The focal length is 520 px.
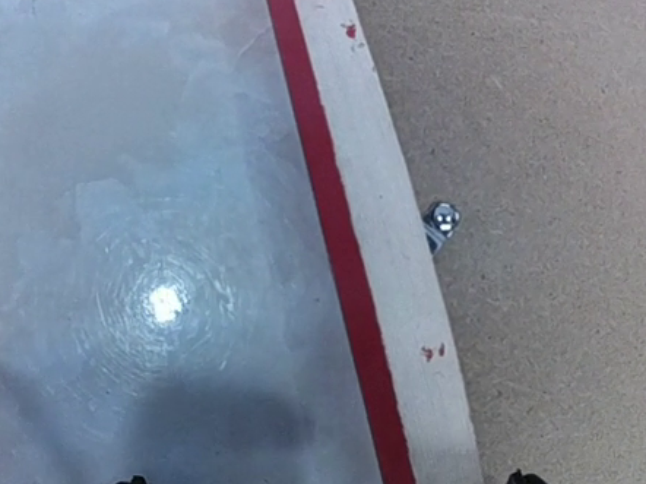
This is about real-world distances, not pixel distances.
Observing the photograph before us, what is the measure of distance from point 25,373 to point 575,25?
0.192 metres

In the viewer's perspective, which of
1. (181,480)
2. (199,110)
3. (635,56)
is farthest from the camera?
(635,56)

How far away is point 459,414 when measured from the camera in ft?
0.324

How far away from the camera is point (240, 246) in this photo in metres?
0.116

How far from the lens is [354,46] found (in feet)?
0.380

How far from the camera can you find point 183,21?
12.8cm

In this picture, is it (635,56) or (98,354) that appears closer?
(98,354)

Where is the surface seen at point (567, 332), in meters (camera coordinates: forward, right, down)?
(0.121, 0.063, 0.023)

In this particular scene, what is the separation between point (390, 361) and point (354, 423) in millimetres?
20

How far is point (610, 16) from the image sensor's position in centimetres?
16.1

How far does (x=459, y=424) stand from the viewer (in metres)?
0.098

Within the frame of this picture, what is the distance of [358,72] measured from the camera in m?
0.114

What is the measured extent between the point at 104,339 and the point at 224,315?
0.027 metres

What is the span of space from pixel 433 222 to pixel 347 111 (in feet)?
0.109

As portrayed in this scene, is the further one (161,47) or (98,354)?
(161,47)

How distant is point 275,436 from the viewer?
106 millimetres

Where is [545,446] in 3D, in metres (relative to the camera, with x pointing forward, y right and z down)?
(0.111, 0.055, 0.050)

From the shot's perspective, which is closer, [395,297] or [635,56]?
[395,297]

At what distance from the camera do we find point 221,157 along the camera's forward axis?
12.0 cm

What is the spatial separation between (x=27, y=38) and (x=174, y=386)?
0.322 ft

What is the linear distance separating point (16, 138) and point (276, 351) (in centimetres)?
8.1

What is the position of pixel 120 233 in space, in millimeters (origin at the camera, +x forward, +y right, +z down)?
(109, -45, -2)

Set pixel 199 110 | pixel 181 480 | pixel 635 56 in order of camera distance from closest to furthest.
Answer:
pixel 181 480 < pixel 199 110 < pixel 635 56
